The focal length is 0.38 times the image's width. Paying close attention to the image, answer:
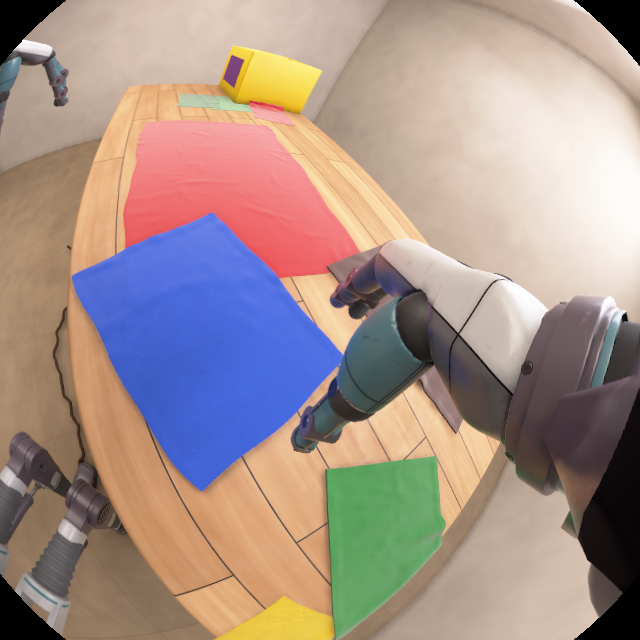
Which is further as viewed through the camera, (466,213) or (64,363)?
(466,213)

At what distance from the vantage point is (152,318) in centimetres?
29.7

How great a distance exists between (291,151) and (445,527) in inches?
44.17

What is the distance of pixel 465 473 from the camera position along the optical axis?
0.400 m

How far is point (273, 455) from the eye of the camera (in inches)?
11.39

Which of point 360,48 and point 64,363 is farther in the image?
point 360,48

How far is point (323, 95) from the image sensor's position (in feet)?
7.260

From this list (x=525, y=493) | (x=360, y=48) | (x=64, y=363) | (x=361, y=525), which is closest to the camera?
(x=361, y=525)

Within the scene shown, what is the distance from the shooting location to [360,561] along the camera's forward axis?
241mm

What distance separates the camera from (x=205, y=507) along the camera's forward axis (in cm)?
21.8

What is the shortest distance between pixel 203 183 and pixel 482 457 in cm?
93.4

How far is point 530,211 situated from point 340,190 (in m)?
1.594

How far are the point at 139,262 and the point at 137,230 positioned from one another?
85 millimetres

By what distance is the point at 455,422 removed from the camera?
449mm

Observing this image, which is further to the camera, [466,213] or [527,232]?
[466,213]

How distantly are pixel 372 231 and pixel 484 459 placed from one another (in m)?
0.679

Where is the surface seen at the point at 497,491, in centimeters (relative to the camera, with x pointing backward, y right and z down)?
(-128.5, 144.7, 139.8)

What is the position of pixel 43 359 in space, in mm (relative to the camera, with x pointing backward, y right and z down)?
(-606, -1286, 184)

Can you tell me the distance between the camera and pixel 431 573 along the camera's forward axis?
2.735 feet

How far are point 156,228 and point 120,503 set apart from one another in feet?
1.457

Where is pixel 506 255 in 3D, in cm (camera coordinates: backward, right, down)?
(-146.8, 143.3, -49.5)

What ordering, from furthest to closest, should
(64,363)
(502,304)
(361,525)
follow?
(64,363) > (361,525) > (502,304)

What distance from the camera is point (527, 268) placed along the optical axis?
135.3 centimetres
